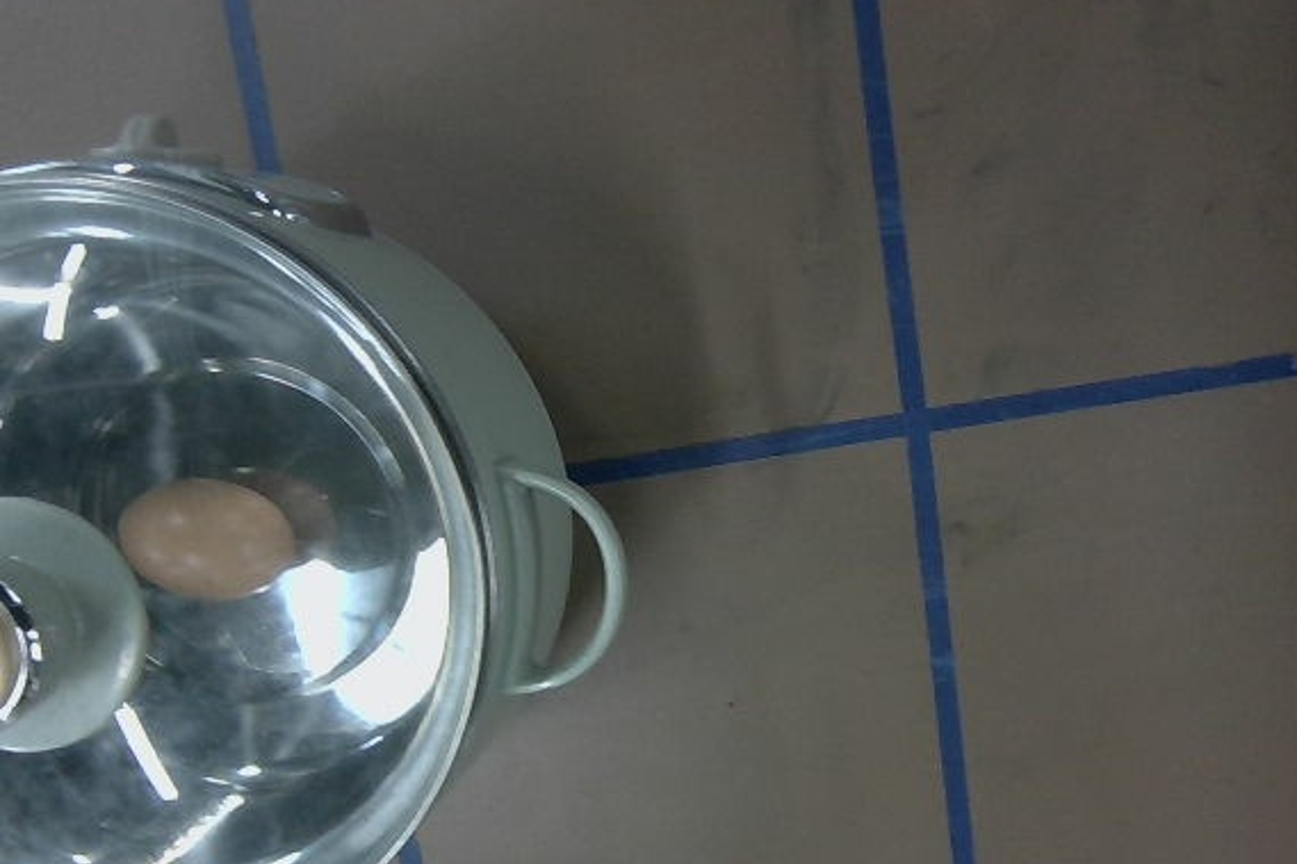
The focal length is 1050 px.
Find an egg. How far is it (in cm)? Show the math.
Location: (199, 536)
Opposite edges: (208, 479), (208, 598)
Size in pixels = 598 - 479 = 119 px
Real size ≈ 4.3 cm
Depth = focal length * real size / size in pixels = 1050 * 4.3 / 119 = 37.9 cm
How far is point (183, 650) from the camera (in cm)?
37.5
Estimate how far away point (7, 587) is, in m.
0.252
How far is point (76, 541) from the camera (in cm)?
27.3
